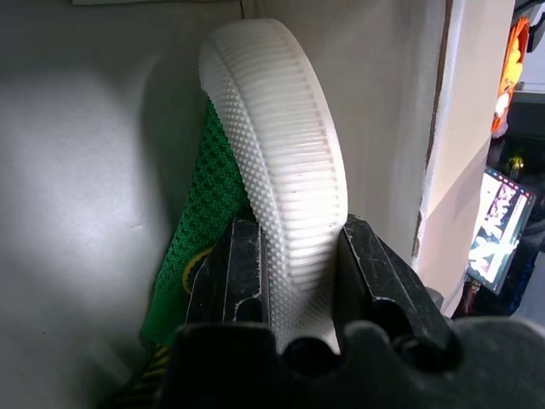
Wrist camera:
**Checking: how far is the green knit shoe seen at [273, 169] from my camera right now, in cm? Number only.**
7.2

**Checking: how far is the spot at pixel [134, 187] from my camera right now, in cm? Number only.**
9.4

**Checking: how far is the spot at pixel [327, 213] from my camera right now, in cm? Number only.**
7.5

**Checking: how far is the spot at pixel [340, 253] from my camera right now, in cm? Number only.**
7.6

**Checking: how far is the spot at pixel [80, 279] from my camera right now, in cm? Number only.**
9.0

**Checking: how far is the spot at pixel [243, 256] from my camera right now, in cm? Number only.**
6.8

